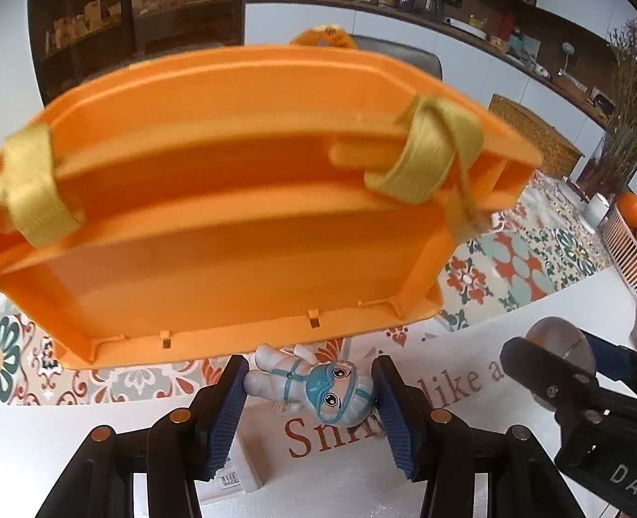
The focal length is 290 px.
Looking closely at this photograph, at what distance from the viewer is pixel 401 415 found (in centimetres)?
7.8

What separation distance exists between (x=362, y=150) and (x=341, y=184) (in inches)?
0.69

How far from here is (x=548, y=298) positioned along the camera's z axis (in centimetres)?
23.8

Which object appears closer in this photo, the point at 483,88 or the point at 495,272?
the point at 495,272

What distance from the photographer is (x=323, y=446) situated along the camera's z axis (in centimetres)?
14.0

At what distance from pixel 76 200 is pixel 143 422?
0.472 ft

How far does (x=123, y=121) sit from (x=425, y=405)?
0.28 m

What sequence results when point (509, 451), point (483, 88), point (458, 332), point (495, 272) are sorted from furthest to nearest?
point (483, 88) > point (495, 272) > point (458, 332) > point (509, 451)

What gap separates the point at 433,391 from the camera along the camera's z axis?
16.8 cm

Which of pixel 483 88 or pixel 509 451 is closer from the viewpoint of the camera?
pixel 509 451

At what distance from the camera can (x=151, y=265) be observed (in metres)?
0.11

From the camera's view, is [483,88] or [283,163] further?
[483,88]

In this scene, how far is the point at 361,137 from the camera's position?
7.4 cm

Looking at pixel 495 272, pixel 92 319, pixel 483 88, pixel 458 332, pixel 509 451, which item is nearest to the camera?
pixel 509 451

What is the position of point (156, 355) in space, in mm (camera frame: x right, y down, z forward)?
(-100, 57, 148)

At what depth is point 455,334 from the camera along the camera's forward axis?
199 millimetres

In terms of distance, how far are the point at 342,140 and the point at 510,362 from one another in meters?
0.12

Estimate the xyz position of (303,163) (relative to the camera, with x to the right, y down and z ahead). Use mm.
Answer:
(-4, -29, 83)

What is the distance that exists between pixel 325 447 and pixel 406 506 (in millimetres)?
66

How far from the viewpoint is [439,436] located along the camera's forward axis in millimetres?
66

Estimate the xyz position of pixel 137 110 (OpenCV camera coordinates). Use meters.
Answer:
(-0.147, -0.129, 0.179)

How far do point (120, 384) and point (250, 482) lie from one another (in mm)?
110

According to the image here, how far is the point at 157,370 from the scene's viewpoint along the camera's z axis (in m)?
0.16
